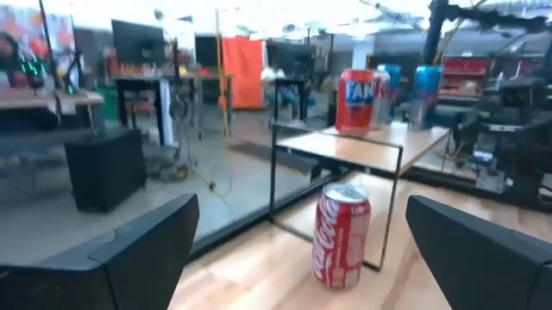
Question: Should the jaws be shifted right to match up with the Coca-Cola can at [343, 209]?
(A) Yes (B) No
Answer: A

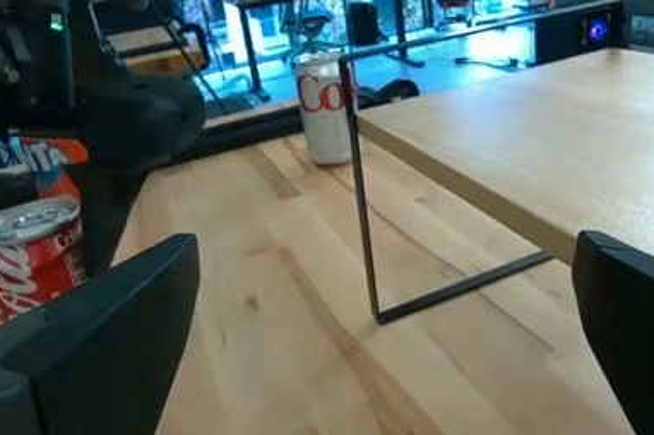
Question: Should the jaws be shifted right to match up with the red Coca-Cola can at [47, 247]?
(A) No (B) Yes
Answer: A

